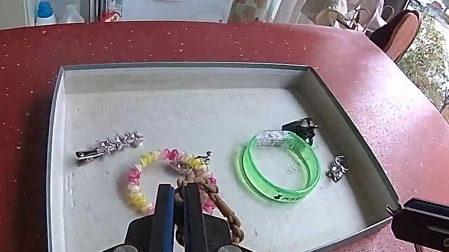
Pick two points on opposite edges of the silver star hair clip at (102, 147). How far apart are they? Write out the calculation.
Actual size ≈ 6.2 cm
Opposite edges: (75, 156), (142, 136)
Apparent size = √((142 - 75)² + (156 - 136)²) = 70 px
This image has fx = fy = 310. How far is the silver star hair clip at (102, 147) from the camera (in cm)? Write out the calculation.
Distance from the camera = focal length · actual size / apparent size = 310 · 6.2 / 70 = 27.5 cm
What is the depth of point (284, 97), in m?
0.356
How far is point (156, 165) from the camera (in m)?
0.258
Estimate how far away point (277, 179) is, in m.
0.266
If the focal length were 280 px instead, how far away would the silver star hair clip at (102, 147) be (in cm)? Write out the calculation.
Distance from the camera = focal length · actual size / apparent size = 280 · 6.2 / 70 = 24.8 cm
